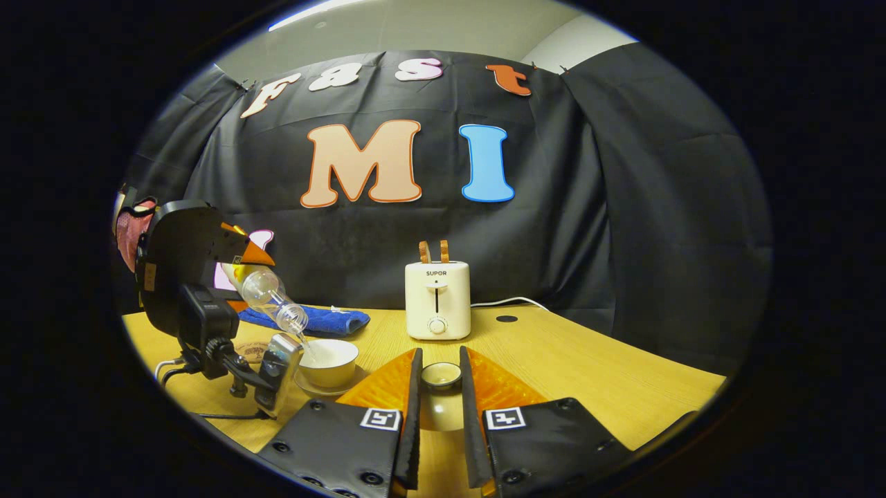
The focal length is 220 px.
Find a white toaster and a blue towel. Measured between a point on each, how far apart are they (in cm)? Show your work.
White toaster: at (438, 281), depth ≈ 40.9 cm
Blue towel: at (330, 324), depth ≈ 39.7 cm
Offset across the image ≈ 25.1 cm
Depth offset = 40.9 − 39.7 = 1.2 cm
Straight-line distance = √(offset across the image² + depth offset²) = √(25.1² + 1.2²) = 25.1 cm
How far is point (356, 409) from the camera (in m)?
0.060
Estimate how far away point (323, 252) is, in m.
0.643
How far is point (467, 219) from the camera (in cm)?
68.1
